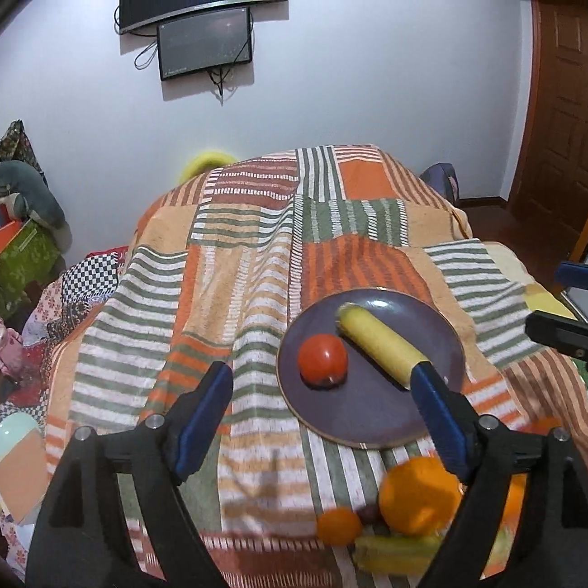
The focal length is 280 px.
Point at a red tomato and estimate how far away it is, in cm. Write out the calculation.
Position in the image: (323, 354)
Edges: (297, 360), (347, 360)
Apparent size = 347 - 297 = 50 px
Actual size ≈ 4.5 cm
Distance from the camera = focal length × actual size / apparent size = 280 × 4.5 / 50 = 25.2 cm
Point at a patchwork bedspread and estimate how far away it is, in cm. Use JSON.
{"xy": [243, 245], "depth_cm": 43.9}
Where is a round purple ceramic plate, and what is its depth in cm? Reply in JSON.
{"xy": [371, 411], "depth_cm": 24.0}
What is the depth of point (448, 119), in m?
1.310
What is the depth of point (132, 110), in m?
0.805
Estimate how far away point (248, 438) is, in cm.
21.6
